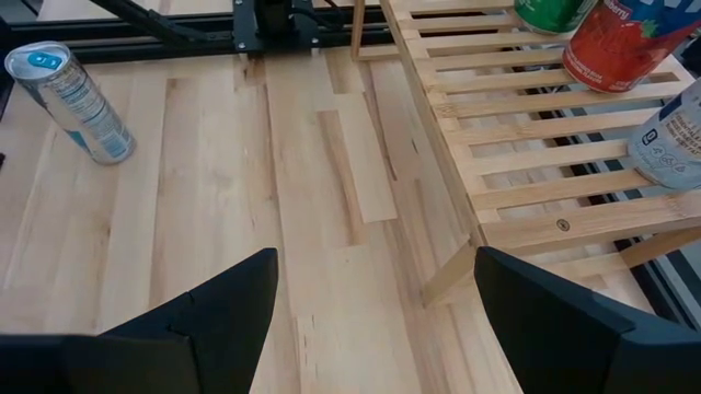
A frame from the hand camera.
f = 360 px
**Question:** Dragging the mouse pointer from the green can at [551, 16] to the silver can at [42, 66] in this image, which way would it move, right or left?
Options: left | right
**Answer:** left

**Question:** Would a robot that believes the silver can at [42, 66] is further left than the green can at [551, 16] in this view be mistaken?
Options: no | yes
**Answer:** no

